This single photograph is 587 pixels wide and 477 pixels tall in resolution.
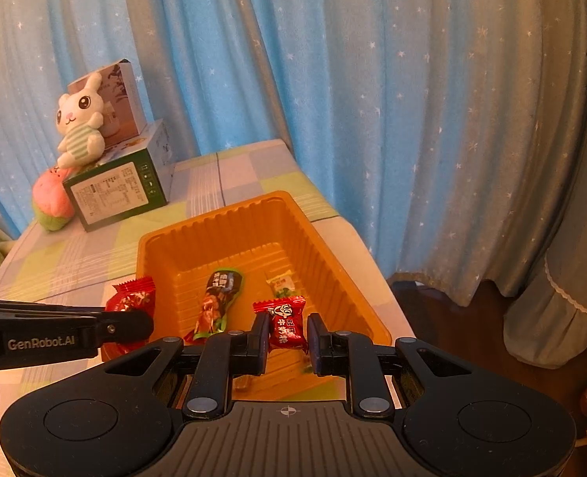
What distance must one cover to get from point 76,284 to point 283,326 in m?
0.446

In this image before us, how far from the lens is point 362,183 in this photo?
85.8 cm

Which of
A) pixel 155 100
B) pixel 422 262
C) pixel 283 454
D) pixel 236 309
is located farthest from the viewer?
pixel 422 262

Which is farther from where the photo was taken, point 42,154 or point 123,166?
point 42,154

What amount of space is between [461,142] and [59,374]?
108.4 centimetres

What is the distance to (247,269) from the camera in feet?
1.257

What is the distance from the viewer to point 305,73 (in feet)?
2.248

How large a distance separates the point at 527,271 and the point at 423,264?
49.1 cm

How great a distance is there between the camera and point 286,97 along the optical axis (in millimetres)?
716

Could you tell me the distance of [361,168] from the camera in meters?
0.829

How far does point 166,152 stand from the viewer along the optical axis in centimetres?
62.3

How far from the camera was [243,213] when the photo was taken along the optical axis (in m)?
0.391

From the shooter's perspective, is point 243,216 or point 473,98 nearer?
point 243,216

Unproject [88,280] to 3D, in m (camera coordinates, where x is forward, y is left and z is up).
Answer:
(0.400, 0.339, -0.067)

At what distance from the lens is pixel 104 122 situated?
51.1cm

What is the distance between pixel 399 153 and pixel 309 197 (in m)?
0.471

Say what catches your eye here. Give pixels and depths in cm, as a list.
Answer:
- small red candy (285, 324): 13.6 cm

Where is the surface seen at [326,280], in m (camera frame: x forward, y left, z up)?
(0.291, -0.033, -0.042)
